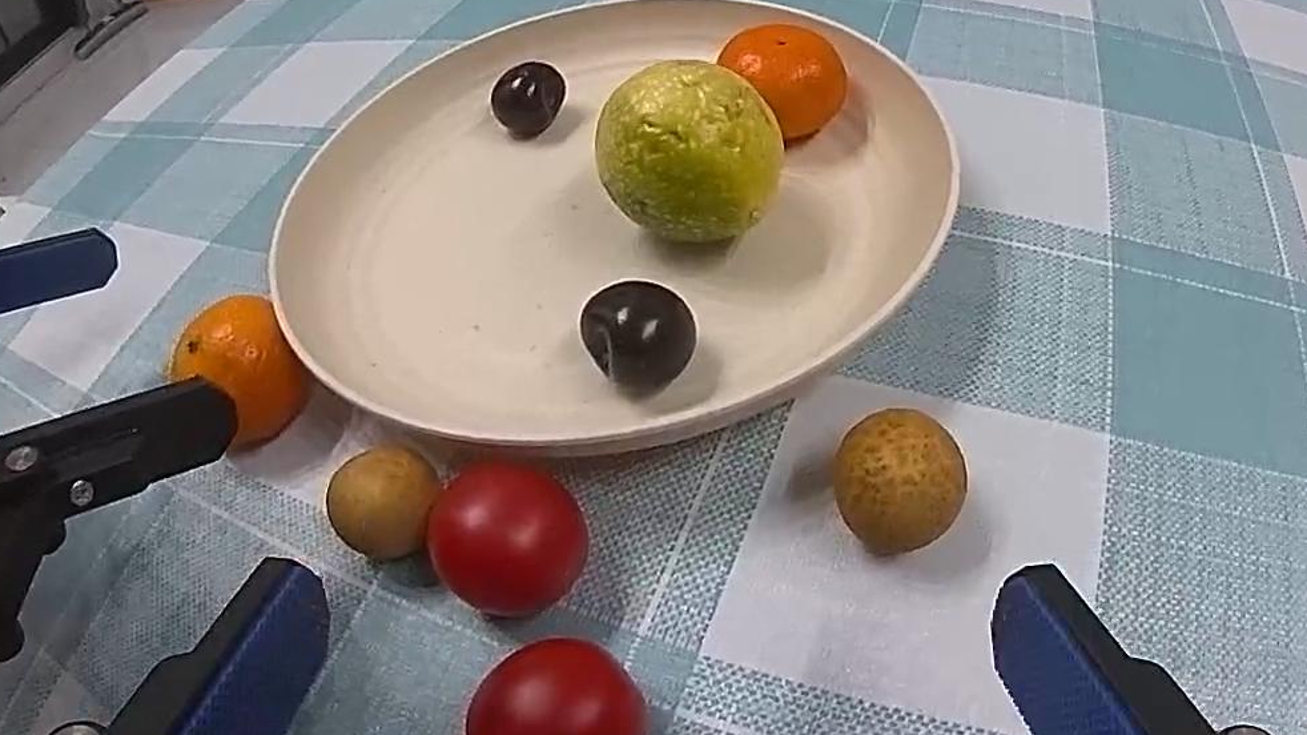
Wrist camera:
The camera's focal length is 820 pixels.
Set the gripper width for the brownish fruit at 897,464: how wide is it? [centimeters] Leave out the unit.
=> 2.6
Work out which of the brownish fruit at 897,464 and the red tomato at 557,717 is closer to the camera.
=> red tomato
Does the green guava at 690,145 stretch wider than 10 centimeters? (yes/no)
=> no
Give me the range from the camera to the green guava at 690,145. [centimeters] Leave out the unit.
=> 19.1
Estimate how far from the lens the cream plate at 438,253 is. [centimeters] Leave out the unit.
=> 23.8
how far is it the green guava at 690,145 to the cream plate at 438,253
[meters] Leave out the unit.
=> 0.089
